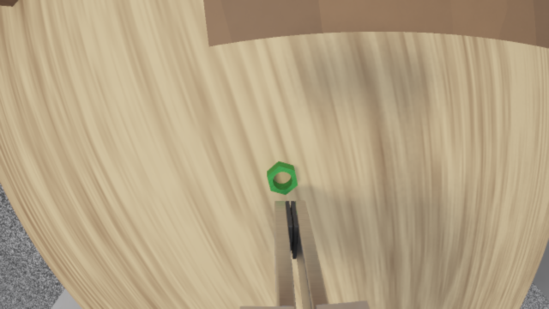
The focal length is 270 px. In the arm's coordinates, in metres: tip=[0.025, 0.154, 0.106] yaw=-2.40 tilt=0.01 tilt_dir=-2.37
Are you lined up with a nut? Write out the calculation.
Nut: at (284, 185)
Spot straight below the gripper: (286, 194)
Gap right in the image ≈ -0.001 m
Gap up in the image ≈ 0.008 m
Image right, in the arm's axes = (cos(yaw), sin(yaw)) = (cos(-2.40), sin(-2.40)) = (-0.737, -0.675)
Image up, in the arm's axes = (-sin(yaw), cos(yaw)) = (0.675, -0.737)
Move = gap right × image right + gap up × image up = -0.001 × (-0.737, -0.675) + 0.008 × (0.675, -0.737) = (0.006, -0.005) m
New position = tip + move = (0.025, 0.154) + (0.006, -0.005) = (0.031, 0.149) m
Length of the move = √(0.006² + (-0.005)²) = 0.008 m
Lined up (within 0.02 m)? 0.008 < 0.02, so yes
